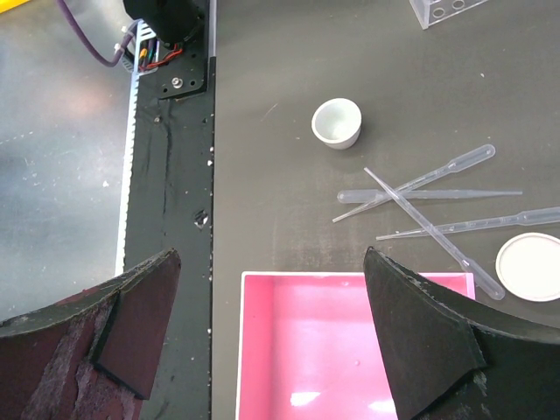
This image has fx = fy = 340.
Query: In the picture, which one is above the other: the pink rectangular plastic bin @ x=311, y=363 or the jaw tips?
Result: The jaw tips appear above the pink rectangular plastic bin @ x=311, y=363 in the picture.
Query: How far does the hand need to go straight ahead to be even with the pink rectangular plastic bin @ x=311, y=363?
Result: 1.4 cm ahead.
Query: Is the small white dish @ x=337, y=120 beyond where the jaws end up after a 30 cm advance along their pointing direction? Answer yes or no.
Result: no
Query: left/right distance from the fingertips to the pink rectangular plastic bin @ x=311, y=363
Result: Roughly 3.3 cm right for the pink rectangular plastic bin @ x=311, y=363.
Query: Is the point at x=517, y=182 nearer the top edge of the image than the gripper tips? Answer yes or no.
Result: Yes.
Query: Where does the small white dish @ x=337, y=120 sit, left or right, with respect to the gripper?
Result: My answer: right.
